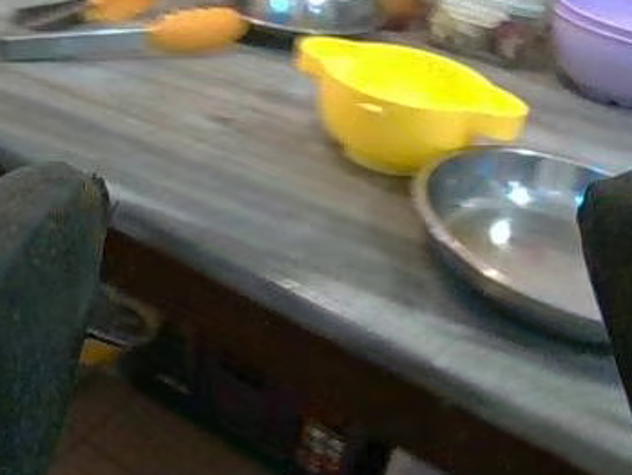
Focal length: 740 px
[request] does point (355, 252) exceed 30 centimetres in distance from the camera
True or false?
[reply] true
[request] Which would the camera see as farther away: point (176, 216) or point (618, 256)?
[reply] point (176, 216)
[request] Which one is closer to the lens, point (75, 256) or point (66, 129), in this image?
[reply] point (75, 256)
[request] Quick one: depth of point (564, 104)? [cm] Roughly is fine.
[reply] 62
